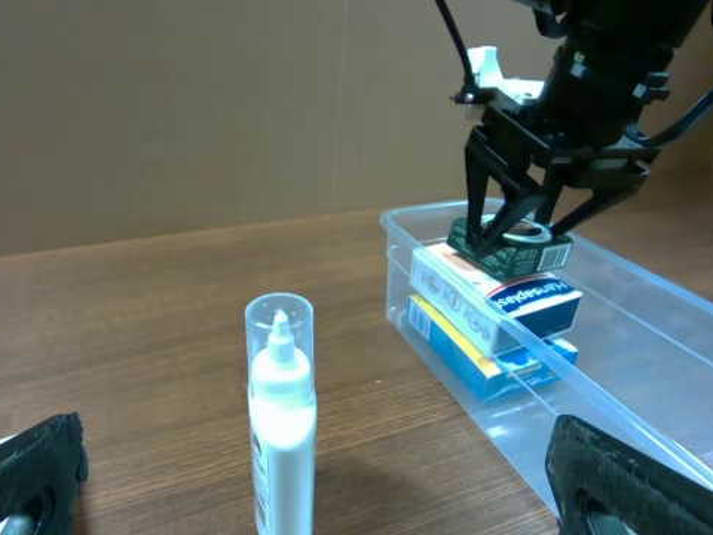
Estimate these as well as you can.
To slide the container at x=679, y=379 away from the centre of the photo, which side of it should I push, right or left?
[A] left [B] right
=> [A] left
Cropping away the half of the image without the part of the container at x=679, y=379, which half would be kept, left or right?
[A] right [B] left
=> [A] right
